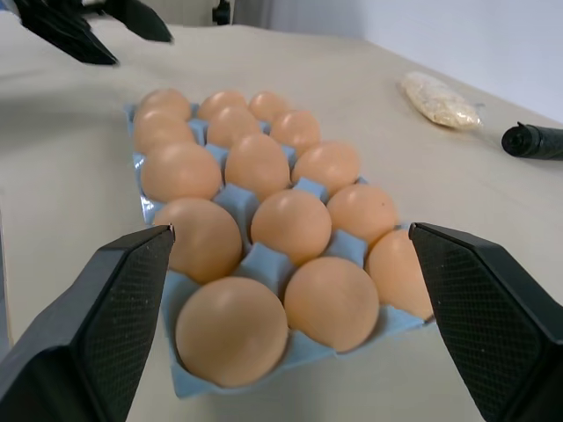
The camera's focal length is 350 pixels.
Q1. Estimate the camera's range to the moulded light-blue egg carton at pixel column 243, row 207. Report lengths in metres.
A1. About 0.19 metres

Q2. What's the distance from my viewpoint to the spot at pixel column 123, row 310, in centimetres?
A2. About 7 centimetres

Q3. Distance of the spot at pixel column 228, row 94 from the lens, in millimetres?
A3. About 288 millimetres

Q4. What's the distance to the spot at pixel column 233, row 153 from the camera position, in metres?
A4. About 0.22 metres

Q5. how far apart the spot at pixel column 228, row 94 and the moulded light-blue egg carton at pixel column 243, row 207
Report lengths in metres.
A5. About 0.14 metres

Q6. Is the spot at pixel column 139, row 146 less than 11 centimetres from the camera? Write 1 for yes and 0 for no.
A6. 0

